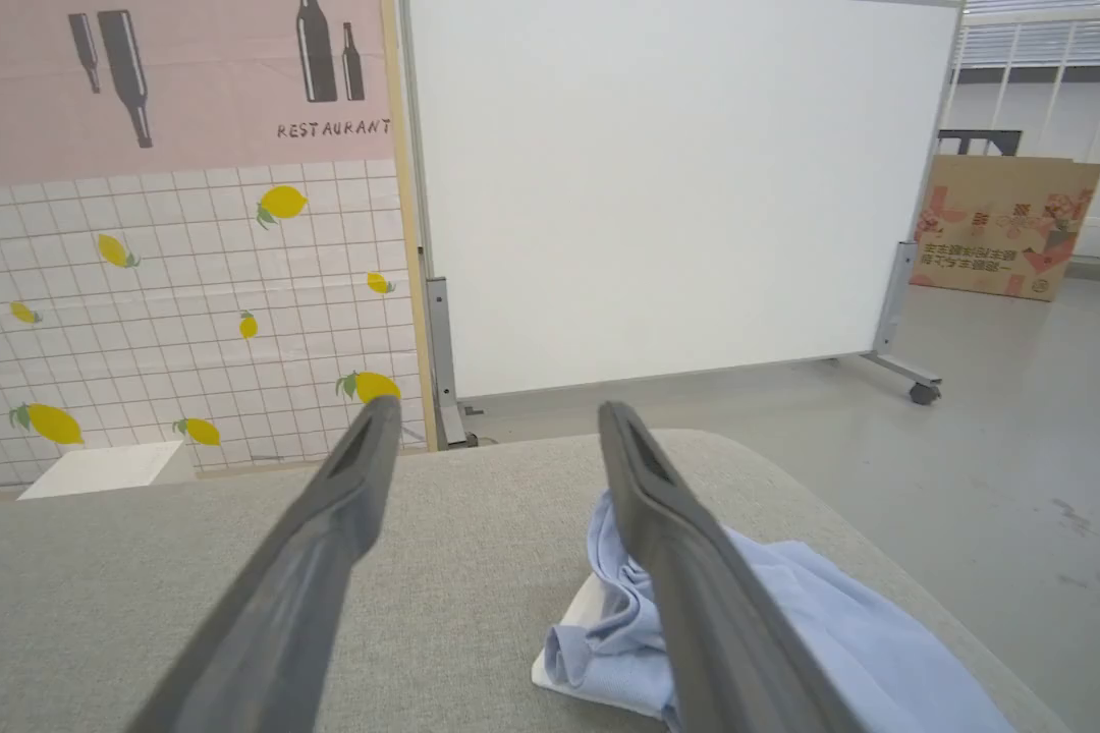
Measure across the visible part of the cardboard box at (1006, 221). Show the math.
Actual span ≈ 48.7 cm
Endpoints: (997, 294), (1015, 157)
Apparent span = √((1015 − 997)² + (294 − 157)²) = 138 px
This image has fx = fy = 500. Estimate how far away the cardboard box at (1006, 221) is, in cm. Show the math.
Distance from the camera = focal length × actual span / apparent span = 500 × 48.7 / 138 = 176.4 cm
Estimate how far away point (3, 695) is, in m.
0.255
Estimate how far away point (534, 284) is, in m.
1.035
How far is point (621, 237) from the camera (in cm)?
102.3
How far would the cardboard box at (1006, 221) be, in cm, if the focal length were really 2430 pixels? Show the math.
Distance from the camera = focal length × actual span / apparent span = 2430 × 48.7 / 138 = 857.5 cm
